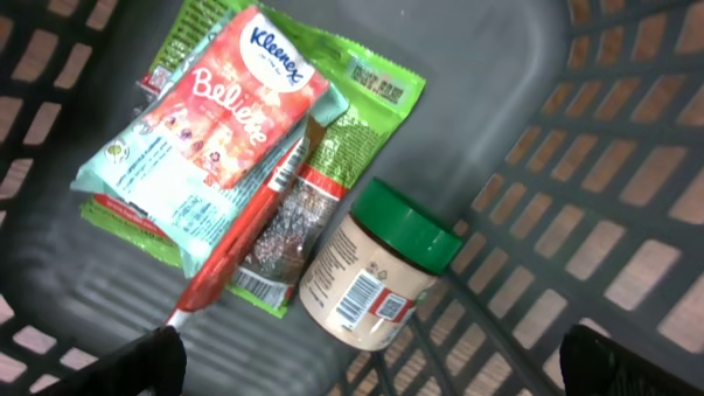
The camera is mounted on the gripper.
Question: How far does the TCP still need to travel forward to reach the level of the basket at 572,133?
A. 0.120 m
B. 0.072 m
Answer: A

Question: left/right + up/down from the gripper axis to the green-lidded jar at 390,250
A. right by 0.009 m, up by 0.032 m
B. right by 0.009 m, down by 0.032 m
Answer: B

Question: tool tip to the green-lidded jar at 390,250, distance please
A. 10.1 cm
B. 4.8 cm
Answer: A

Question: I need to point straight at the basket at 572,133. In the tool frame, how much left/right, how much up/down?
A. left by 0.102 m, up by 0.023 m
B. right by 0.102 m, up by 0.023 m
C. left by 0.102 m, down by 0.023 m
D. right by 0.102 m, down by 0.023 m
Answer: B

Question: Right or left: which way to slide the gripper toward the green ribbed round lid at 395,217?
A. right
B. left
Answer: A

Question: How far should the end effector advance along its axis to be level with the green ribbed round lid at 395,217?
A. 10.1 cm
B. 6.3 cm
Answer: A

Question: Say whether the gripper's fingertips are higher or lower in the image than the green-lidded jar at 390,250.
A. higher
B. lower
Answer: B

